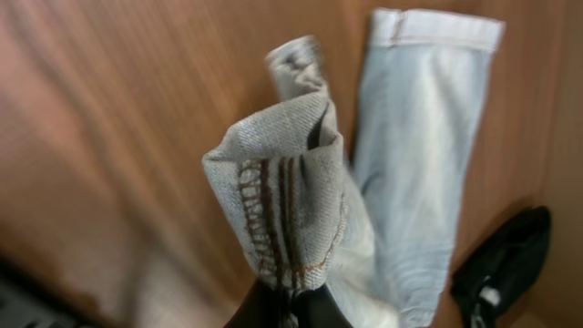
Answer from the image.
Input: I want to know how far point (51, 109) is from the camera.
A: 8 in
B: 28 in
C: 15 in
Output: A
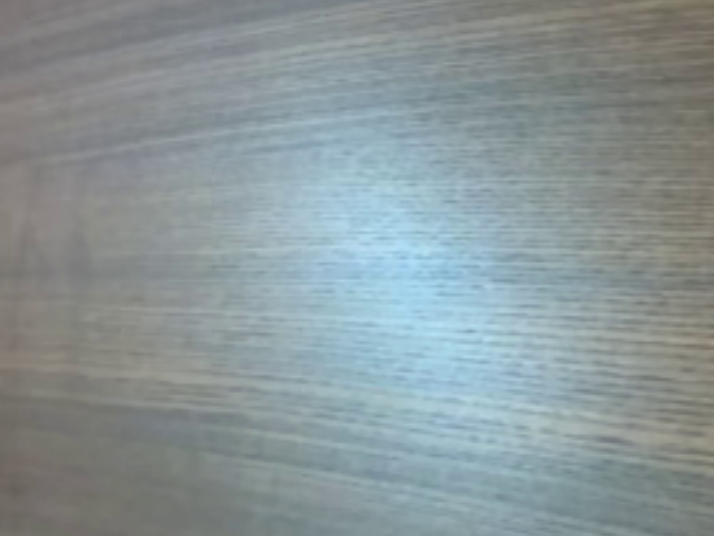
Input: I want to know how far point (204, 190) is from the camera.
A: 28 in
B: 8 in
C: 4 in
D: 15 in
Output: D
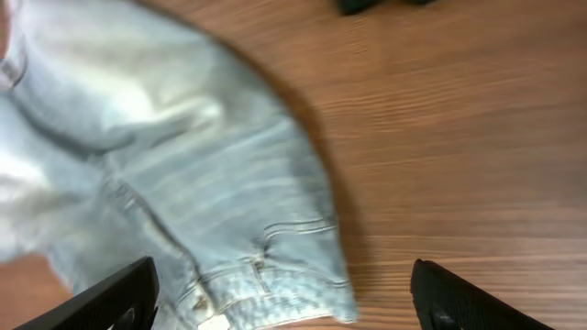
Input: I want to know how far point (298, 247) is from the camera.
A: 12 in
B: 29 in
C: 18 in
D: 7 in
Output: A
